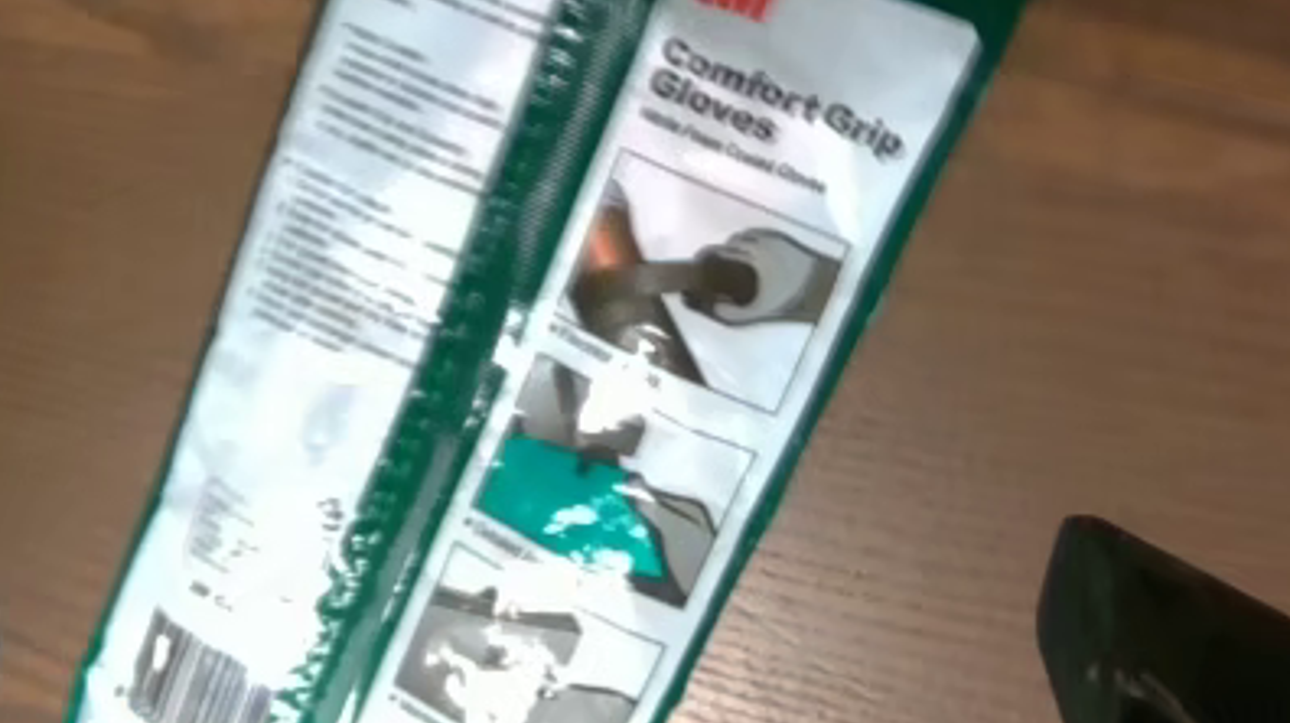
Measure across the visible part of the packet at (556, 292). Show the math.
True size ≈ 13.8 cm
Edges: (260, 182), (828, 394)
Size in pixels = √((828 − 260)² + (394 − 182)²) = 606 px
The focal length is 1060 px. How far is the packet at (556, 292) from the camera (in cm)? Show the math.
Depth = focal length × true size / size in pixels = 1060 × 13.8 / 606 = 24.1 cm
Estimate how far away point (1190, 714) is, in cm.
7.2
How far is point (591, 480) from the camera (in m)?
0.241
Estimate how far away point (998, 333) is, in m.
0.215
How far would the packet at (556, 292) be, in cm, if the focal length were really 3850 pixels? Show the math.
Depth = focal length × true size / size in pixels = 3850 × 13.8 / 606 = 87.7 cm
